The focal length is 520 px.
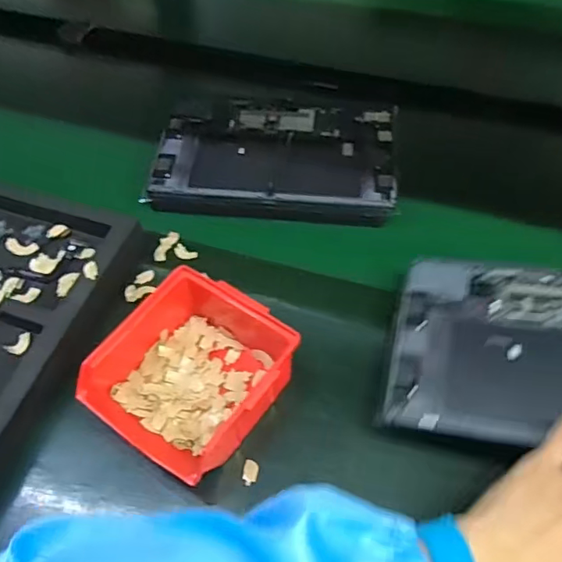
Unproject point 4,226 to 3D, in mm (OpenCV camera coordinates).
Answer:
(-274, -51, 522)

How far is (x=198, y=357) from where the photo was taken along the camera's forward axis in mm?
446

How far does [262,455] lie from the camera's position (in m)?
0.401

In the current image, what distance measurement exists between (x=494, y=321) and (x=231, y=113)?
1.243 feet

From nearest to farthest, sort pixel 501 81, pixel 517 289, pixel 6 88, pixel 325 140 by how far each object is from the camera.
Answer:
pixel 517 289 → pixel 325 140 → pixel 6 88 → pixel 501 81

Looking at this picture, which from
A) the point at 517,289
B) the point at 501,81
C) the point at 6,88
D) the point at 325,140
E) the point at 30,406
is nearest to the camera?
the point at 30,406

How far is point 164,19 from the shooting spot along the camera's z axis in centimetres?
111.3

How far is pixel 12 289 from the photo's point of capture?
0.479m

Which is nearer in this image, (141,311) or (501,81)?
(141,311)

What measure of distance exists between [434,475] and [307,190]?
309mm

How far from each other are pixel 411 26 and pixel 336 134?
0.637m

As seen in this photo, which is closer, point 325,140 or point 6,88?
point 325,140

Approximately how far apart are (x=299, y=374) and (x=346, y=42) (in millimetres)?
928

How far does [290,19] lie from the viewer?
1127 mm

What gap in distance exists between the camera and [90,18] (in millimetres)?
1512

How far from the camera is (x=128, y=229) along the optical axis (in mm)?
493

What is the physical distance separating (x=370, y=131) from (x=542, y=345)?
12.19 inches

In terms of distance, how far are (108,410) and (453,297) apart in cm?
30.0

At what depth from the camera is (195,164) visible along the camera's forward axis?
580 mm

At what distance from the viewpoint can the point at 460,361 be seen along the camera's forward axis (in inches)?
16.17

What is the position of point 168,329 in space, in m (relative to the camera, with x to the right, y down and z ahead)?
(-0.098, 0.044, 0.453)

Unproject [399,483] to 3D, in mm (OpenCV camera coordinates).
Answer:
(89, 153, 381)
